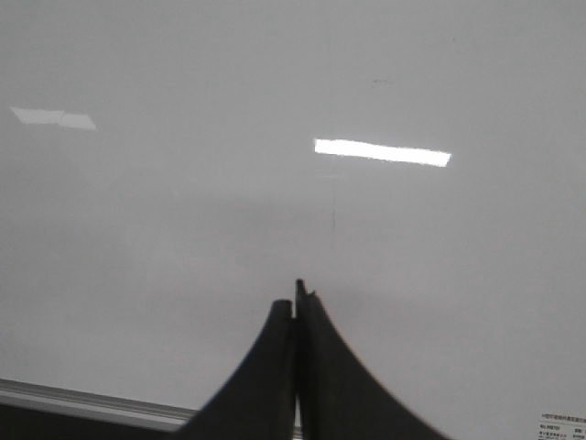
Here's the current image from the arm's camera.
Question: how far is it the spot at pixel x=70, y=423 to the spot at pixel x=330, y=91
(1) 53.7 cm (2) 17.2 cm (3) 30.4 cm (4) 9.7 cm
Answer: 3

Question: depth from camera for the spot at pixel x=71, y=184
(1) 47.8 cm (2) 31.1 cm
Answer: 2

Question: Depth estimate for the spot at pixel x=435, y=30, please.
(1) 29.3 cm (2) 10.9 cm (3) 48.0 cm (4) 17.9 cm
Answer: 1

Question: i need the depth for the spot at pixel x=210, y=414
(1) 6.7 cm (2) 13.3 cm
Answer: 1

